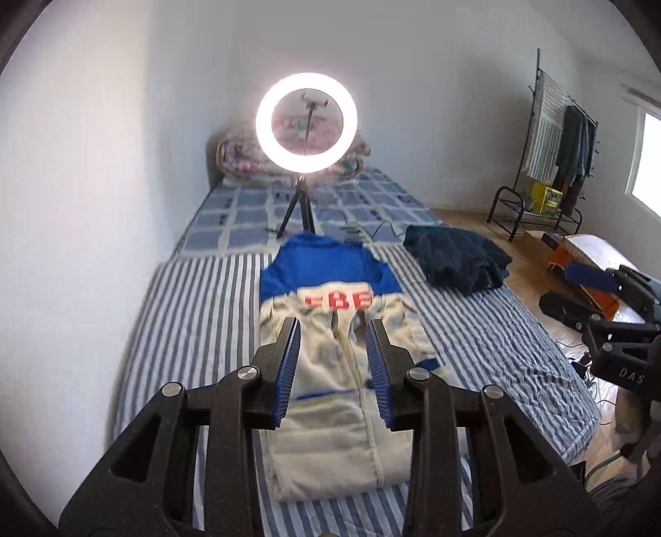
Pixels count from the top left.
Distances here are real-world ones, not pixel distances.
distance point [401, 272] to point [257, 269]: 0.37 meters
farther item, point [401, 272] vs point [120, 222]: Point [401, 272]
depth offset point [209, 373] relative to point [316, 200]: -0.69 meters
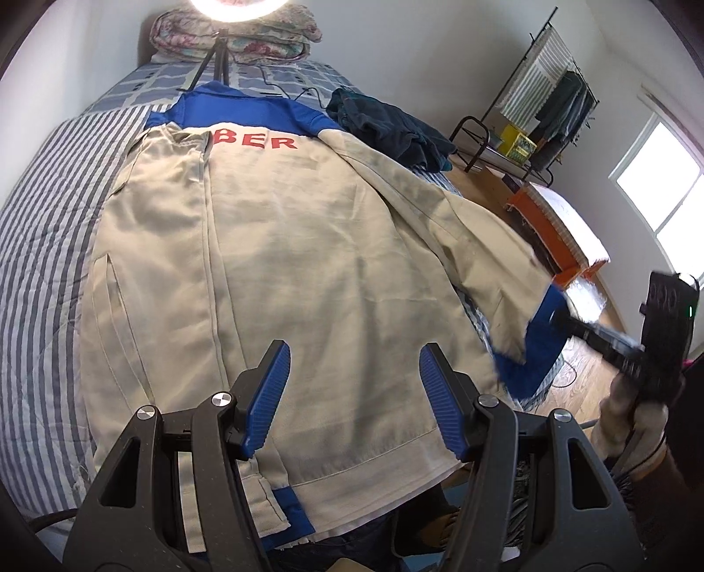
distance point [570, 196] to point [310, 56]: 2.97 meters
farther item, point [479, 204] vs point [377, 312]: Point [479, 204]
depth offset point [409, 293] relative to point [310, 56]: -0.89 meters
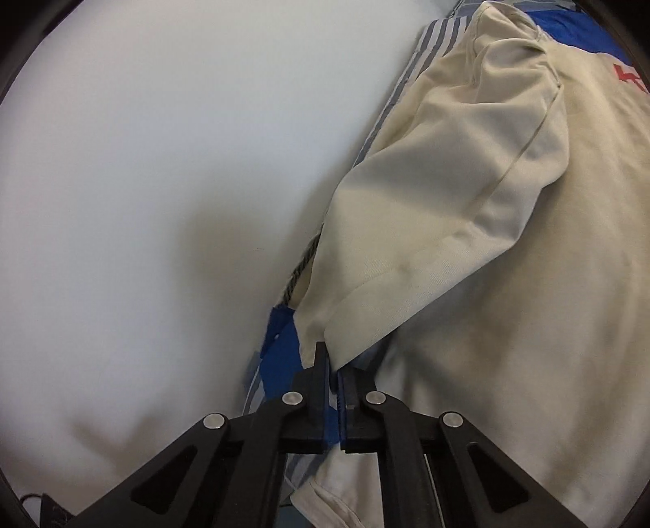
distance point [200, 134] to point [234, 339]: 0.26 meters
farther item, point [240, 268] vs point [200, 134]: Point [240, 268]
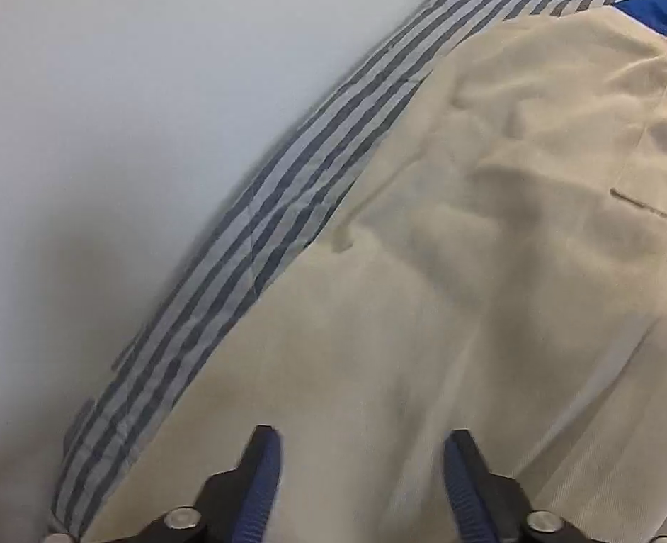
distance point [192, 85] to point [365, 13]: 0.21 meters
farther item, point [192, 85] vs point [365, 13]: Point [365, 13]
